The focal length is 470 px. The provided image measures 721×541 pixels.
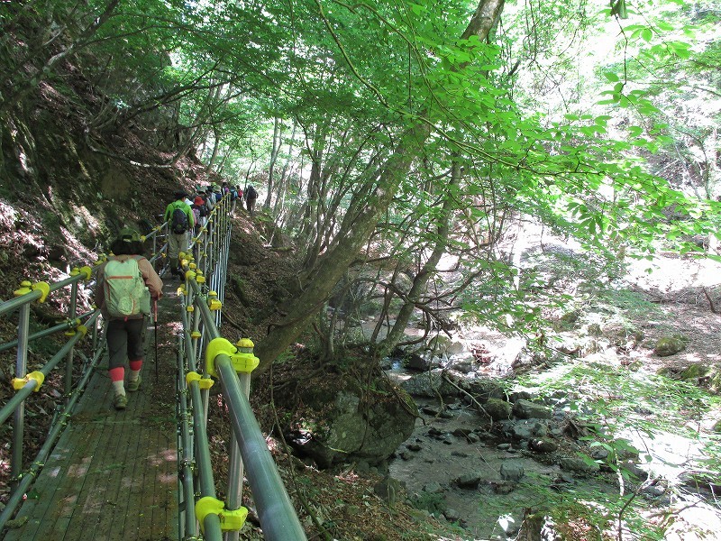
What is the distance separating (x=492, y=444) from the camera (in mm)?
11406

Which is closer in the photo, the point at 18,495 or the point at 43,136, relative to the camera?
the point at 18,495

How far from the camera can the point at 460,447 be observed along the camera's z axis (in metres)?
11.0

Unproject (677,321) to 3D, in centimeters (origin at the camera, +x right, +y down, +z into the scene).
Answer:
(1231, 198, 1823)

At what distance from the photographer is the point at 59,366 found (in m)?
5.84

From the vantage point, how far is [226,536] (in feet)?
4.12

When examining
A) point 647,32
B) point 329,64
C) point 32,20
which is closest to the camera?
point 647,32

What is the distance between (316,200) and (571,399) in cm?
697

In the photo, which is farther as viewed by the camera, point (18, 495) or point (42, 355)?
point (42, 355)

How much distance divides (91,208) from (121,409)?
23.9 ft

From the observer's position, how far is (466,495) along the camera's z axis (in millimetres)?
9008

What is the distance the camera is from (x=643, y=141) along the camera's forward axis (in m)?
3.67

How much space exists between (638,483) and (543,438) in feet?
7.57

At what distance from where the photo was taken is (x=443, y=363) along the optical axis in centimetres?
1653

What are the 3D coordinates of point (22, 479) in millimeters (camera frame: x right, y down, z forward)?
(-1975, 1221, 2746)

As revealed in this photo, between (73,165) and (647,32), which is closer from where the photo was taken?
(647,32)

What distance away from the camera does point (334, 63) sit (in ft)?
30.8

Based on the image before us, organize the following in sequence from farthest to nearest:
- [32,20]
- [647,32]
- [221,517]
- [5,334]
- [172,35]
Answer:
[32,20] → [172,35] → [5,334] → [647,32] → [221,517]

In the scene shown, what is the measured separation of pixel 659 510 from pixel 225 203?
11278mm

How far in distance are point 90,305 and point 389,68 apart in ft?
18.7

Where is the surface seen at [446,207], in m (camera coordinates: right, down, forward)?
(1.55, -1.13, 8.48)

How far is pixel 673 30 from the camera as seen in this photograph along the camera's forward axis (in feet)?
9.96

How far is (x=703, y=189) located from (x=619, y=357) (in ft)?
40.5
